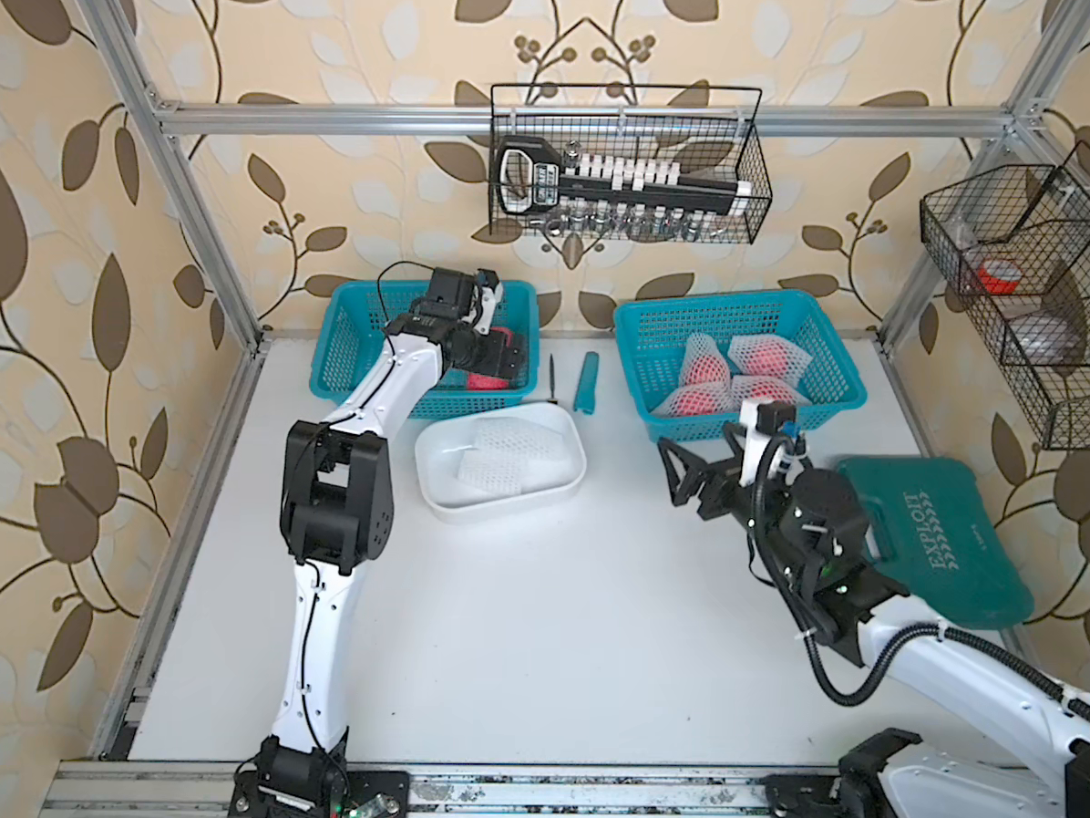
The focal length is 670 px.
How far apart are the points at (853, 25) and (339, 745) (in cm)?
103.6
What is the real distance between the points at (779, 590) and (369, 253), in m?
0.833
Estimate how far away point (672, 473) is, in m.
0.753
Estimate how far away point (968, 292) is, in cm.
83.3
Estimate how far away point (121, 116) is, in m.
0.907
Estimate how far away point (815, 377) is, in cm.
111.5
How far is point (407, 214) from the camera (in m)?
1.069
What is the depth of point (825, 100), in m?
0.928
